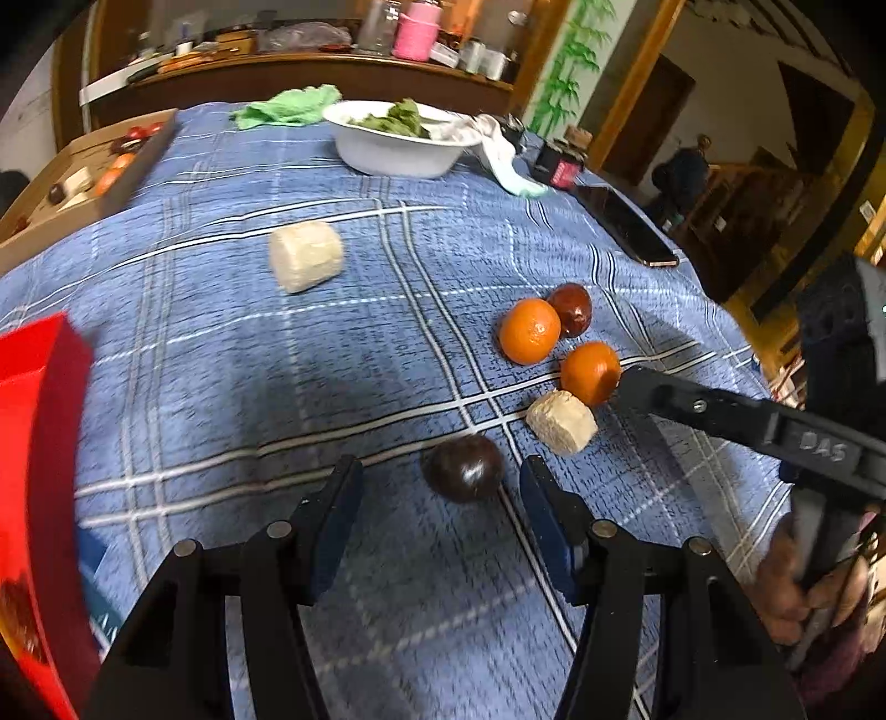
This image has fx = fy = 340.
**Looking at the picture, what's the actual width of the dark plum, in cm? Tell me briefly.**
Close to 3.1 centimeters.

**please estimate depth for the dark plum
(Unit: cm) Tell me briefly.**
About 12.0 centimeters.

**From the blue-checked worktop @ (222,388), how far is the dark plum @ (463,468), in cm? Answer in a sentence.**
My estimate is 10.8 centimeters.

**Range to the blue-checked worktop, in cm? Tell me briefly.**
Roughly 12.8 centimeters from the viewpoint.

